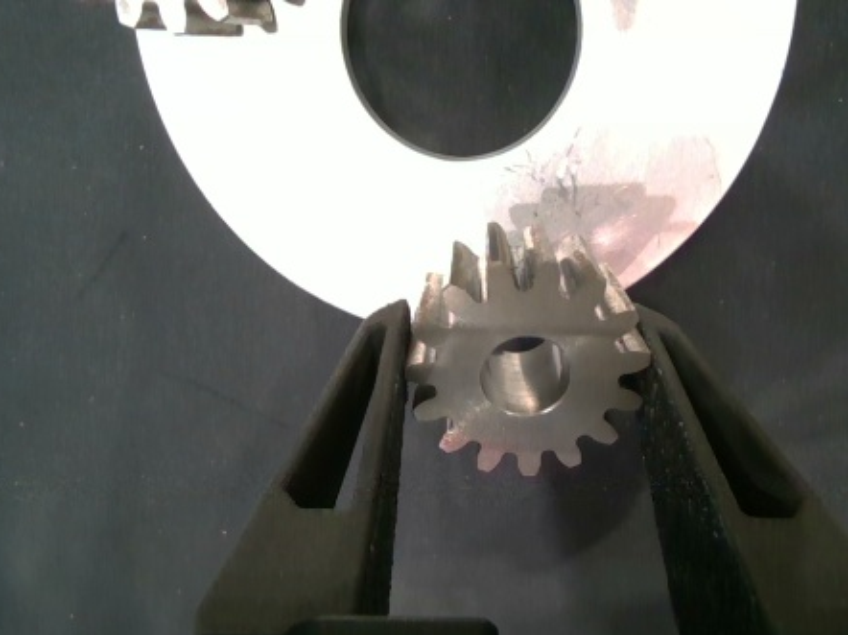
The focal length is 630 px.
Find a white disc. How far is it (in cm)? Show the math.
Pixel: (352, 208)
Opposite edges: (183, 158), (745, 158)
Size in the image = 745 - 183 = 562 px
Physical size ≈ 13.5 cm
Distance from the camera = focal length · physical size / size in the image = 630 · 13.5 / 562 = 15.1 cm
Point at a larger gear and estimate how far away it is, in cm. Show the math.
Pixel: (484, 373)
Opposite edges: (415, 338), (645, 366)
Size in the image = √((645 - 415)² + (366 - 338)²) = 232 px
Physical size ≈ 3.9 cm
Distance from the camera = focal length · physical size / size in the image = 630 · 3.9 / 232 = 10.6 cm
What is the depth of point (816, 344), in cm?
17.4
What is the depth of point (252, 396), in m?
0.183
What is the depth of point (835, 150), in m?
0.153
